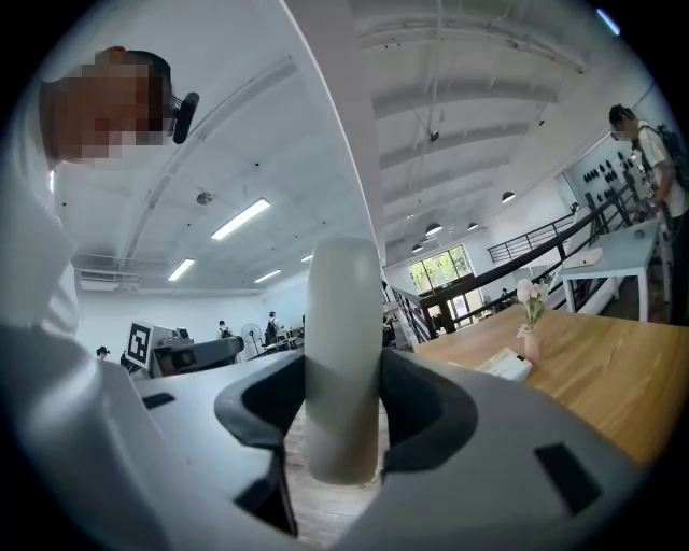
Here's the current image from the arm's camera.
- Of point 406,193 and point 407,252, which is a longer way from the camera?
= point 407,252
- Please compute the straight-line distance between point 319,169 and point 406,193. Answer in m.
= 2.94
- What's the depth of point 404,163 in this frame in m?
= 3.23
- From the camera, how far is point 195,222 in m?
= 2.76
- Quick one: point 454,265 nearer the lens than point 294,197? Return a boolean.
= false
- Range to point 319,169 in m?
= 2.92
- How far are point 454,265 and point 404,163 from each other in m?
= 5.56
